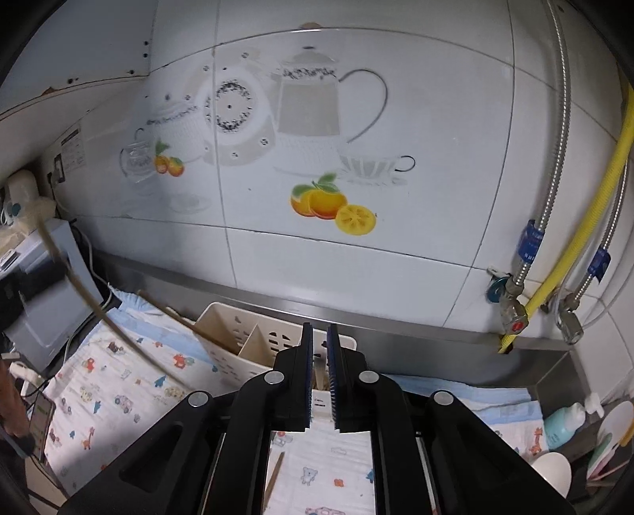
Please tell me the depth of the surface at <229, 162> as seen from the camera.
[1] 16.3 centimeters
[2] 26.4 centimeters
2
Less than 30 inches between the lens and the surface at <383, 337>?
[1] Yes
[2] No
1
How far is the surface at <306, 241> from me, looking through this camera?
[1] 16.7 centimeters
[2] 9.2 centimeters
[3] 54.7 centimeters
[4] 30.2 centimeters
4
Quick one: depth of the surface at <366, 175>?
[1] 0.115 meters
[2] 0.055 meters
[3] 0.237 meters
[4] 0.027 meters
3
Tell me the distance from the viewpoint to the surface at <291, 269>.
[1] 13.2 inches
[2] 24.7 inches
1
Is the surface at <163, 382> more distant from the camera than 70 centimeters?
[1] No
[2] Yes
1
